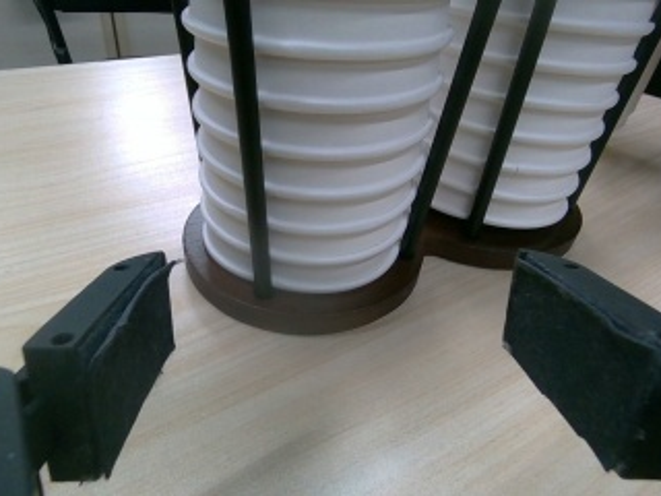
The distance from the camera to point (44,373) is 60 millimetres.
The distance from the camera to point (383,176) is 151 millimetres.
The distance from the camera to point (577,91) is 176 millimetres.
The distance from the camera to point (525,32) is 162 millimetres.
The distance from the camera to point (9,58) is 1222 millimetres.
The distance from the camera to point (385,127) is 139 millimetres.
